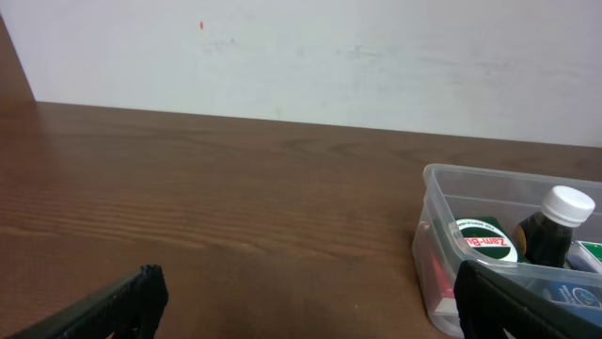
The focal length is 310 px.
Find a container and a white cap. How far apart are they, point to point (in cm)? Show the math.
Container: pixel (471, 192), depth ≈ 31.1 cm
White cap: pixel (567, 205), depth ≈ 23.5 cm
Offset in the image plane ≈ 3.3 cm
Depth offset = 31.1 - 23.5 = 7.6 cm
Total distance = sqrt(offset in the image plane^2 + depth offset^2) = sqrt(3.3^2 + 7.6^2) = 8.3 cm
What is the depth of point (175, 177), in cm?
42.4
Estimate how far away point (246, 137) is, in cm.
54.3
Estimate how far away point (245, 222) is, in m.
0.358
